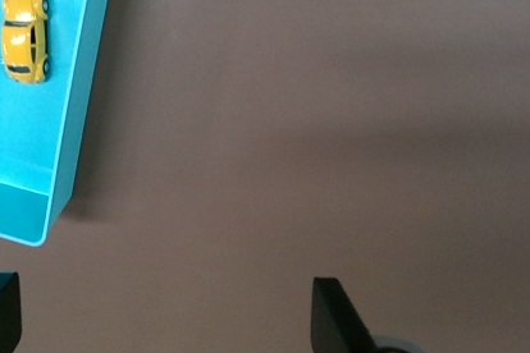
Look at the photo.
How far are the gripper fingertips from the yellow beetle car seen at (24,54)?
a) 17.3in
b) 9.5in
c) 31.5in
a
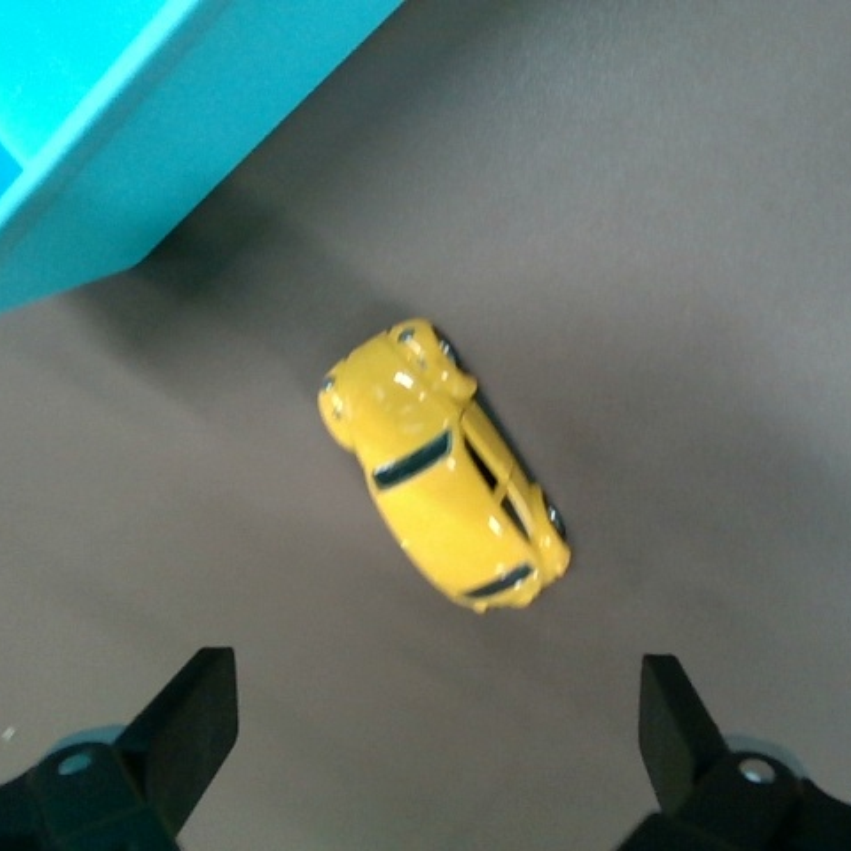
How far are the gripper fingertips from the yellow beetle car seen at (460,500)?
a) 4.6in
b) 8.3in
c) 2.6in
c
